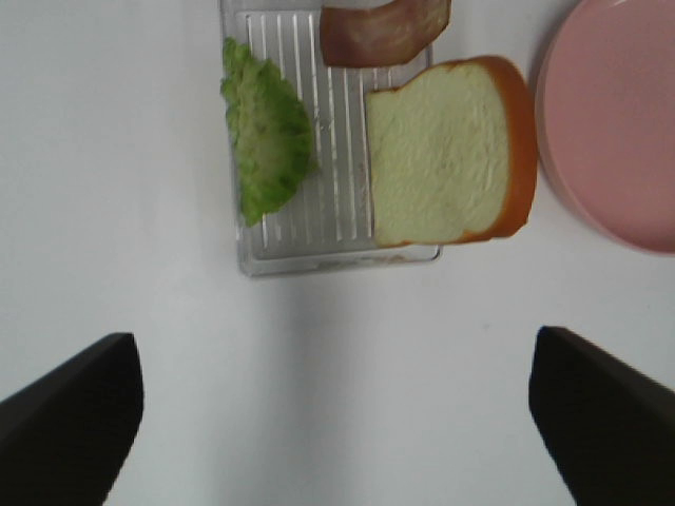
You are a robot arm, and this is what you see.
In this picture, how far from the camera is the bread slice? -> About 290 millimetres from the camera.
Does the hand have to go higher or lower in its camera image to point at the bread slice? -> Head up to aim at the bread slice.
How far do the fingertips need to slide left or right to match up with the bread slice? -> Around 69 millimetres right.
